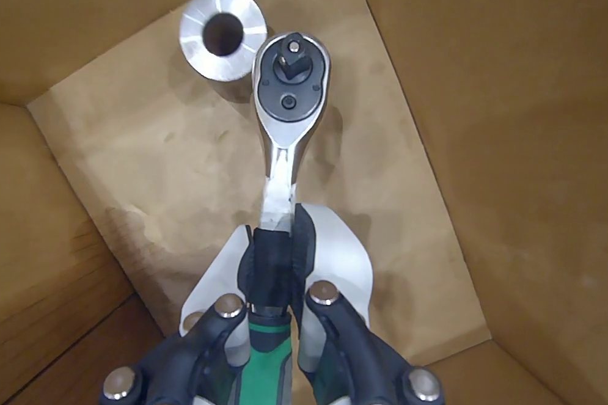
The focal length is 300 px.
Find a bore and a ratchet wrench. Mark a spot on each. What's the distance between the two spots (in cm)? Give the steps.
Bore: at (221, 40), depth ≈ 14.6 cm
Ratchet wrench: at (289, 92), depth ≈ 11.0 cm
Gap across the image ≈ 5.5 cm
Depth gap = 14.6 - 11.0 = 3.6 cm
Straight-line distance = sqrt(gap across the image^2 + depth gap^2) = sqrt(5.5^2 + 3.6^2) = 6.6 cm
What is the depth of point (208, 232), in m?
0.202
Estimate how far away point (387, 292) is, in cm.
20.5
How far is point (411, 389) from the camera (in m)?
0.067
